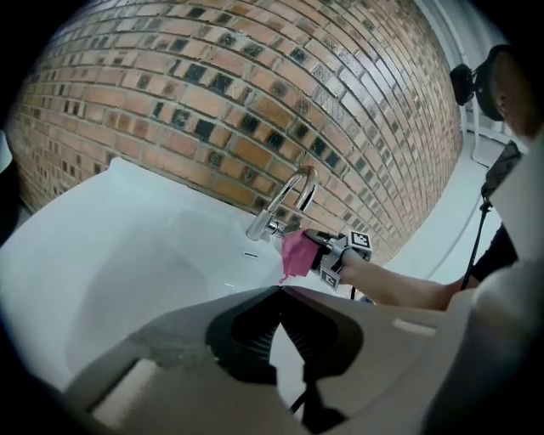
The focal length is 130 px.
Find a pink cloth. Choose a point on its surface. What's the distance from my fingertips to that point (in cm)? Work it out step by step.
Where the fingertips would meet: pixel (283, 278), depth ≈ 11.0 cm
Pink cloth: pixel (299, 251), depth ≈ 36.6 cm
Ahead = object depth − fingertip depth = 36.6 − 11.0 = 25.6 cm
Right of the fingertips ≈ 6.6 cm
Down from the fingertips ≈ 4.1 cm
Total distance = √(ahead² + right² + down²) = √(25.6² + 6.6² + 4.1²) = 26.8 cm
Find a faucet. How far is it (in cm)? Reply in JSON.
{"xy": [263, 223], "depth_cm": 36.9}
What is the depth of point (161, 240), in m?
0.240
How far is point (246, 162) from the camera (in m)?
0.342
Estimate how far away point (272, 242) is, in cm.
43.3
